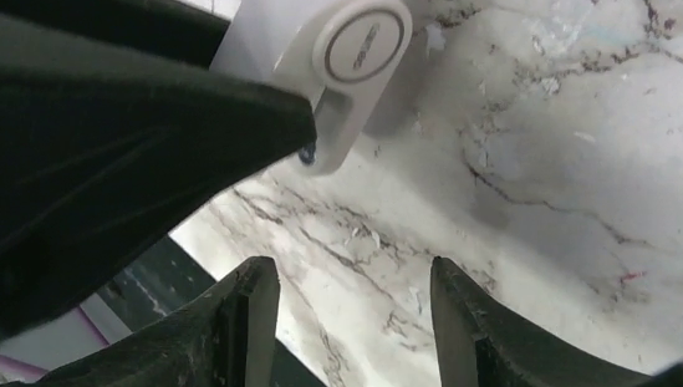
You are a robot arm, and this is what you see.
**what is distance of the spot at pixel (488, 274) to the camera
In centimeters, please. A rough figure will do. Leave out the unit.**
17

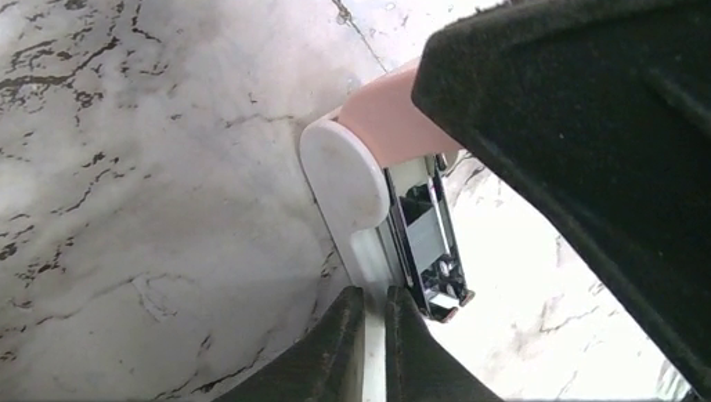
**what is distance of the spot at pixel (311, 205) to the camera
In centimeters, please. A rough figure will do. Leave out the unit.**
14

